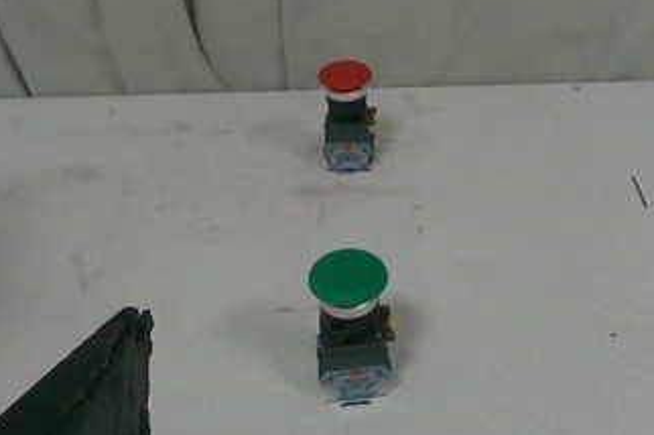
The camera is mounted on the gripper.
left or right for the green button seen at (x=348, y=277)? Left
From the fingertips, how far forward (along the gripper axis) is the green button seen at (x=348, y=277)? 241 mm
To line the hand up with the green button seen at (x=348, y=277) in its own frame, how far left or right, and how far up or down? Left 26 mm, down 200 mm
